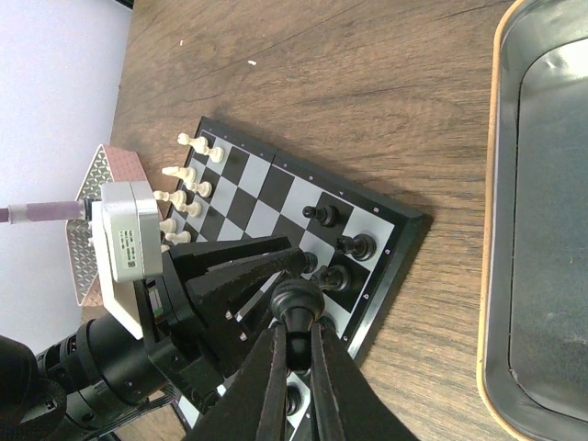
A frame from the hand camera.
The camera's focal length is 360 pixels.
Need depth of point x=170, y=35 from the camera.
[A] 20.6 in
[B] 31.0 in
[A]
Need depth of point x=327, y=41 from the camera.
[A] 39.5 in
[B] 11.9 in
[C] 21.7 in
[B]
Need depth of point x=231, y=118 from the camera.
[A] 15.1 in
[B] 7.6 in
[A]
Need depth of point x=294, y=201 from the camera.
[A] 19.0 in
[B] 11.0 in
[B]
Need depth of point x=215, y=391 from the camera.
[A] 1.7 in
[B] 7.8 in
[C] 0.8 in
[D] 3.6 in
[B]
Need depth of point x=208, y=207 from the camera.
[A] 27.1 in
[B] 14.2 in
[B]
